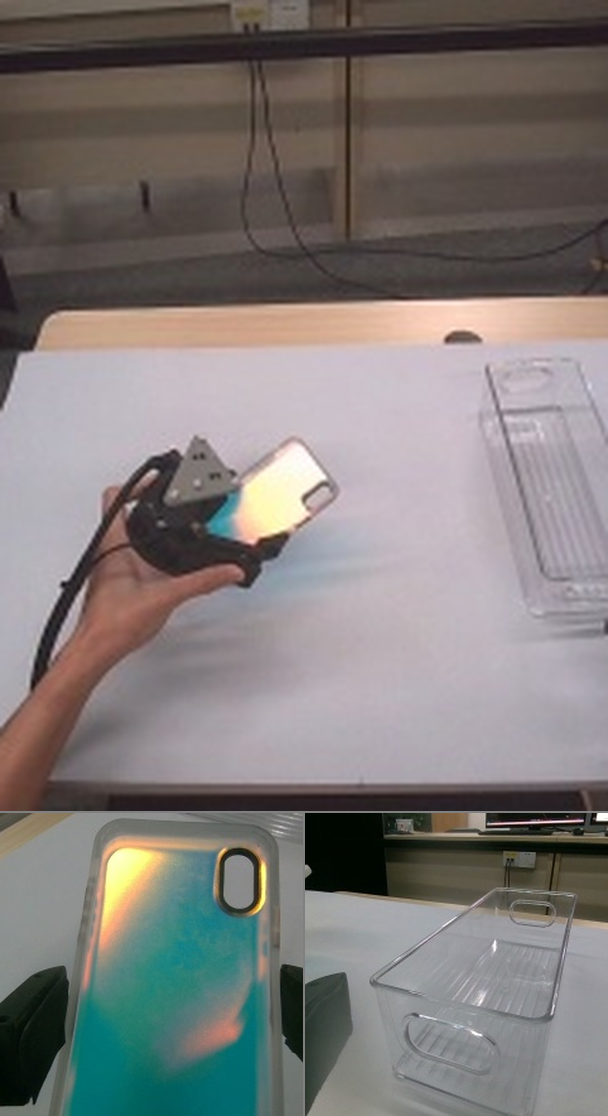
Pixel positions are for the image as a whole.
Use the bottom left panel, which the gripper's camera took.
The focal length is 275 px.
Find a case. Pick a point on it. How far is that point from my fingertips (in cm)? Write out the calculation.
Where the fingertips would meet: pixel (168, 982), depth ≈ 11.4 cm
Case: pixel (174, 989), depth ≈ 8.8 cm
Forward = object depth - fingertip depth = 8.8 - 11.4 = -2.6 cm
Right of the fingertips ≈ 0.0 cm
Down from the fingertips ≈ 0.0 cm
Straight-line distance = √(forward² + right² + down²) = √((-2.6)² + 0.0² + 0.0²) = 2.6 cm
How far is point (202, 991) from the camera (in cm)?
8.7
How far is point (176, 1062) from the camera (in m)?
0.082
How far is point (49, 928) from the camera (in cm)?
23.7
